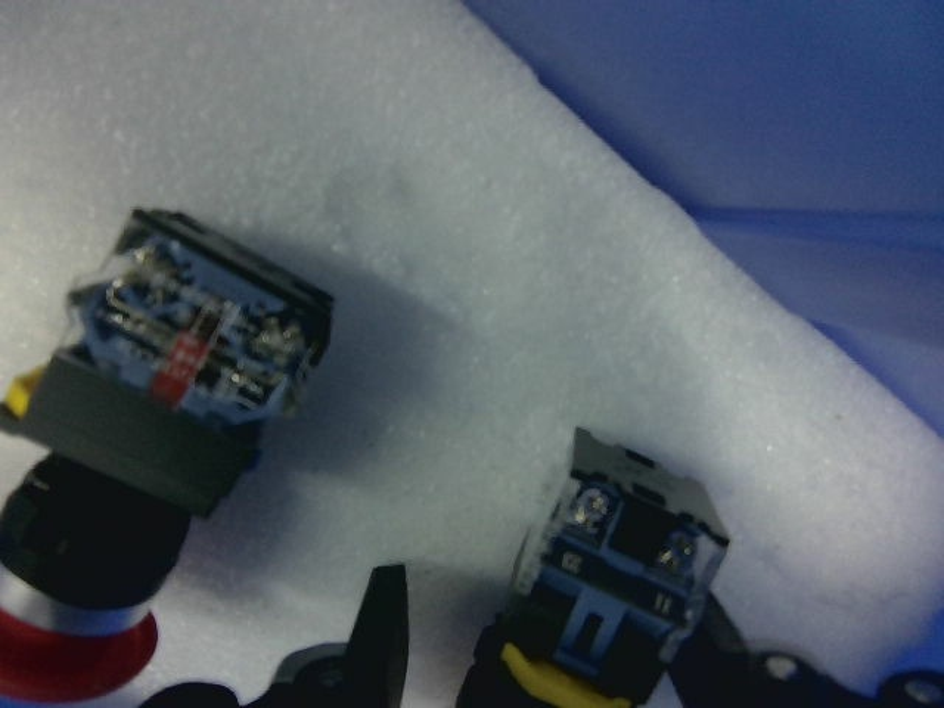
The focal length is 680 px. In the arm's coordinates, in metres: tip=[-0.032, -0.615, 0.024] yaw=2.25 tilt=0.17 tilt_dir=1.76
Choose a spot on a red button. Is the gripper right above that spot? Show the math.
Red button: pixel (74, 658)
Spot straight below the gripper: (529, 601)
Offset right in the picture ≈ -0.085 m
Offset up in the picture ≈ 0.017 m, ignoring height (the point only appears below the landing spot because of the viewpoint)
Picture right, in the arm's axes = (cos(yaw), sin(yaw)) = (cos(2.25), sin(2.25)) = (-0.628, 0.778)
Picture up, in the arm's axes = (-sin(yaw), cos(yaw)) = (-0.778, -0.628)
Move = offset right * picture right + offset up * picture up = -0.085 * (-0.628, 0.778) + 0.017 * (-0.778, -0.628) = (0.040, -0.077) m
Target = tip + move = (-0.032, -0.615) + (0.040, -0.077) = (0.008, -0.692) m
Length of the move = sqrt(0.040^2 + (-0.077)^2) = 0.087 m
Lined up (within 0.02 m)? 0.087 >= 0.02, so no
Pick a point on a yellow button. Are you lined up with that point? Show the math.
Yellow button: pixel (614, 590)
Spot straight below the gripper: (529, 601)
Offset right in the picture ≈ 0.008 m
Offset up in the picture ≈ 0.022 m
Picture right, in the arm's axes = (cos(yaw), sin(yaw)) = (cos(2.25), sin(2.25)) = (-0.628, 0.778)
Picture up, in the arm's axes = (-sin(yaw), cos(yaw)) = (-0.778, -0.628)
Move = offset right * picture right + offset up * picture up = 0.008 * (-0.628, 0.778) + 0.022 * (-0.778, -0.628) = (-0.022, -0.008) m
Target = tip + move = (-0.032, -0.615) + (-0.022, -0.008) = (-0.054, -0.623) m
Length of the move = sqrt((-0.022)^2 + (-0.008)^2) = 0.023 m
Lined up (within 0.02 m)? 0.023 >= 0.02, so no
